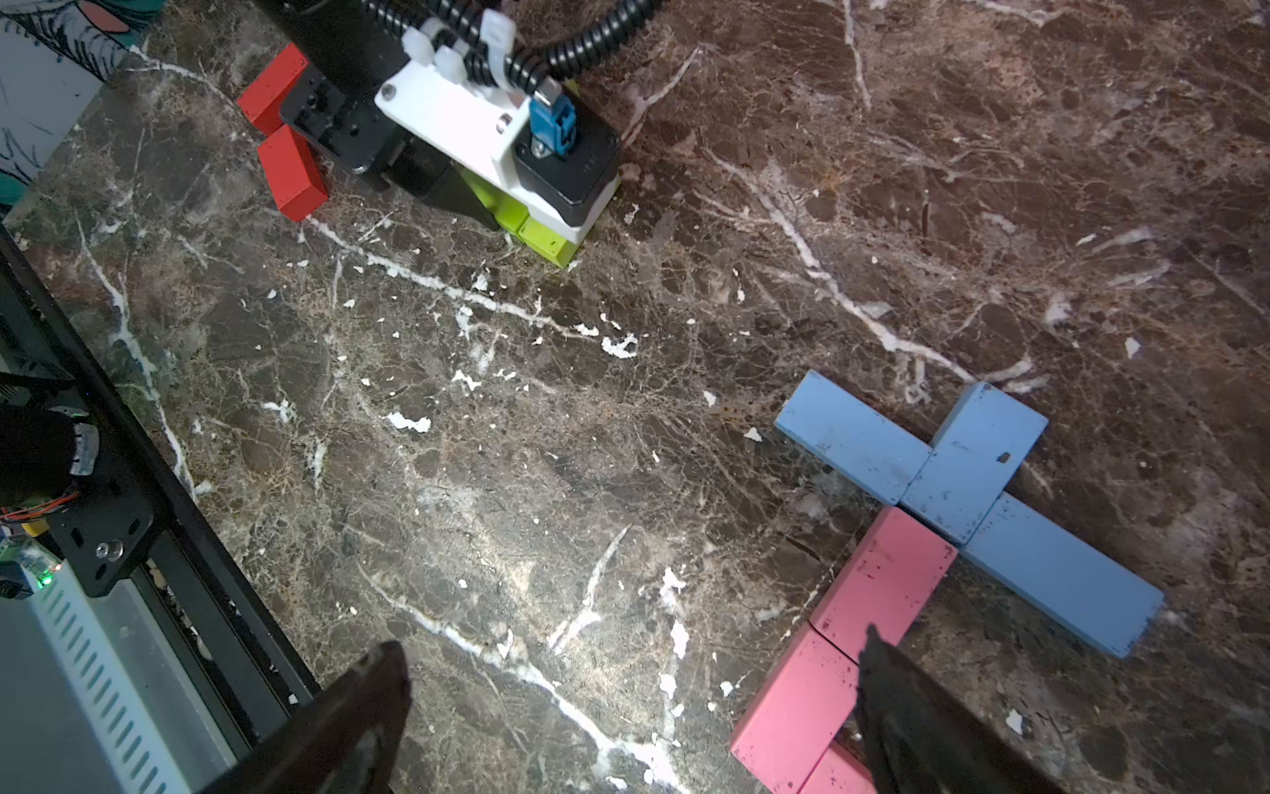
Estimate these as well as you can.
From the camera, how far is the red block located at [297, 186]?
about 0.309 meters
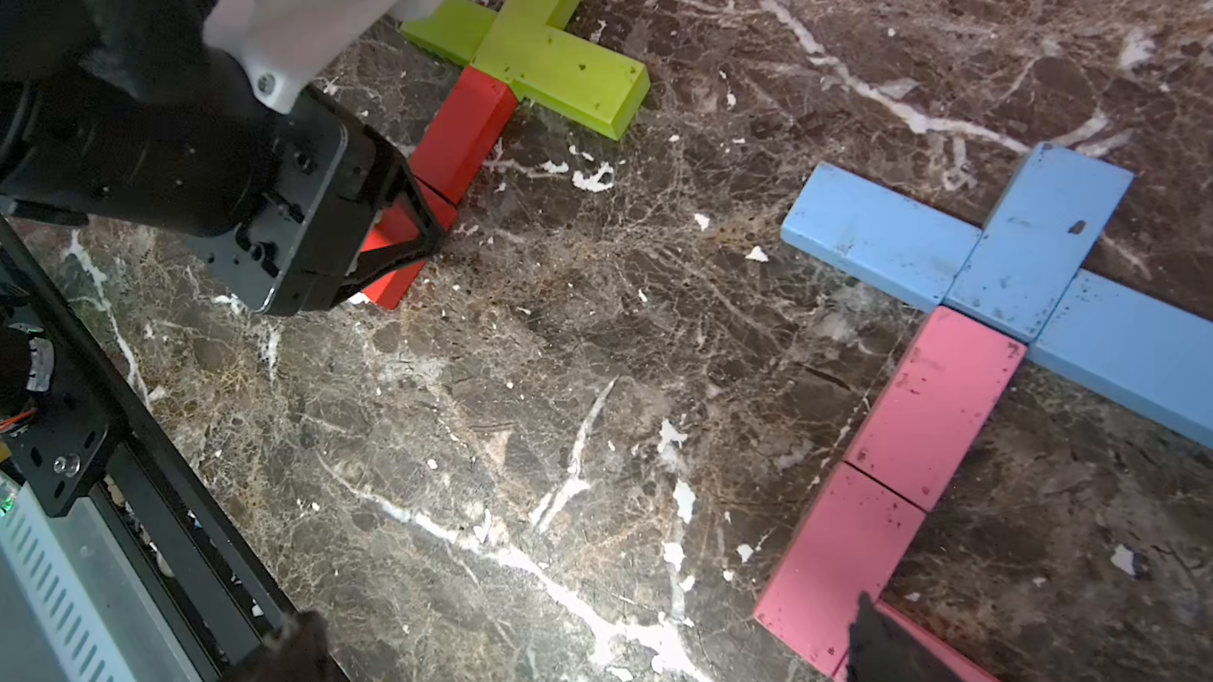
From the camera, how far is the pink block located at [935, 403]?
about 0.175 meters
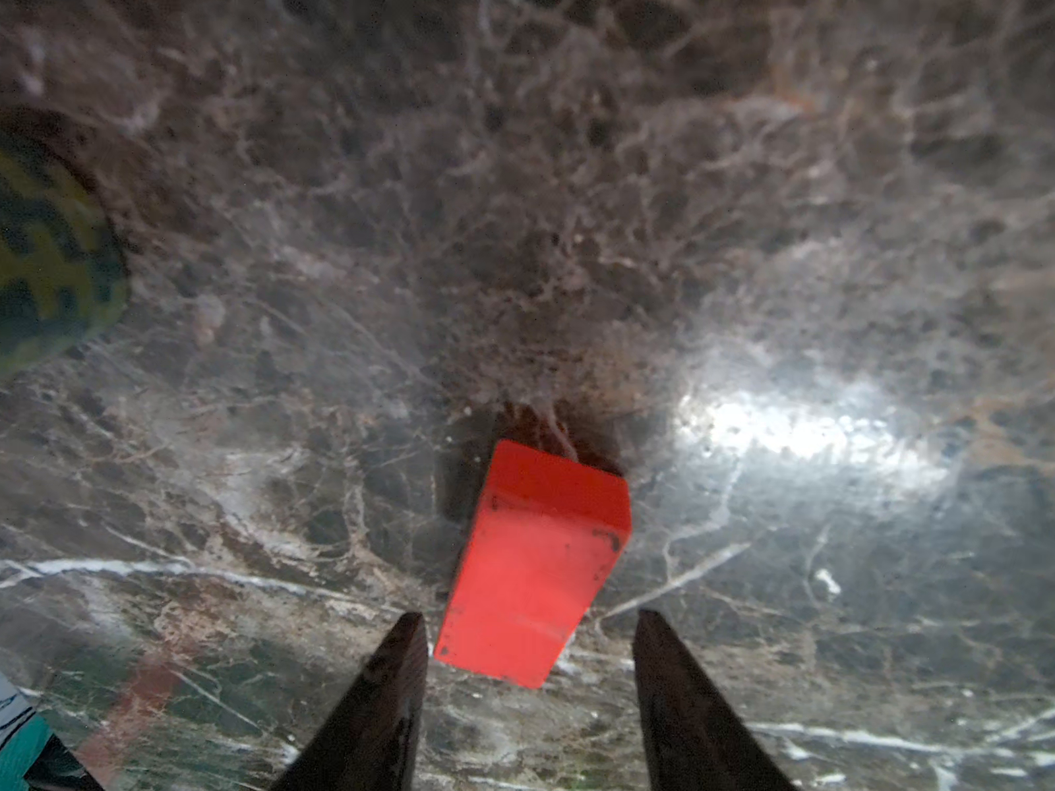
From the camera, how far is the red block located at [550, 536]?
about 0.089 meters
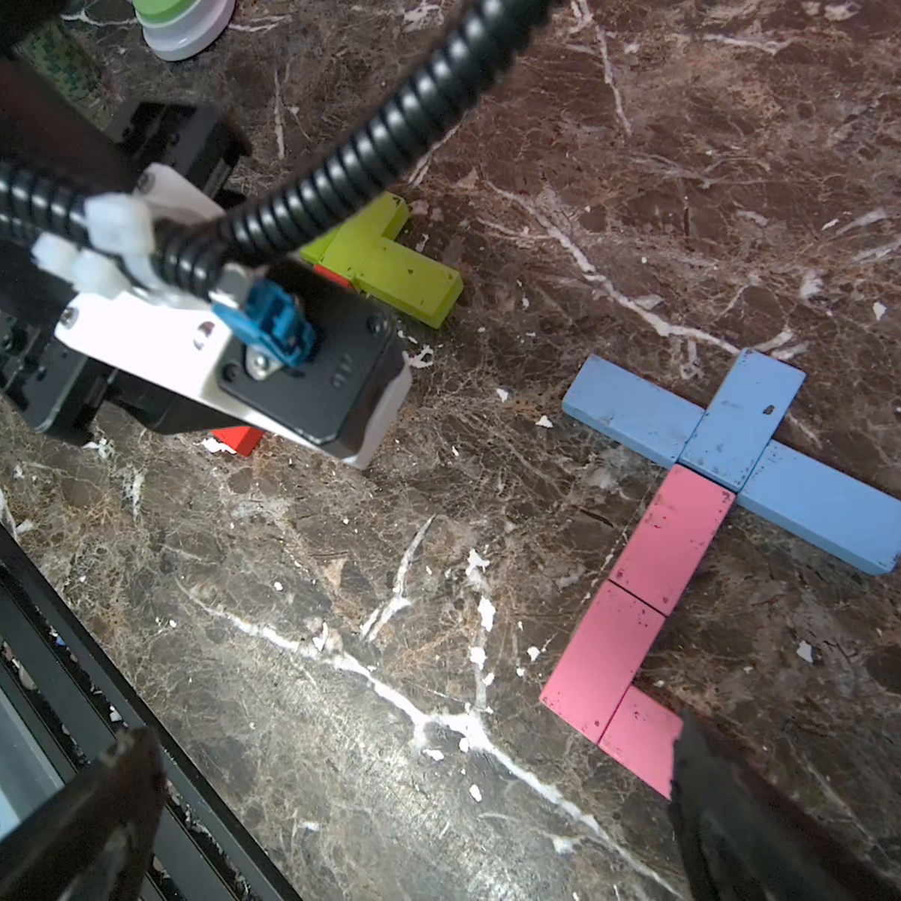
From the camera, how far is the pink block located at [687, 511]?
about 0.232 meters
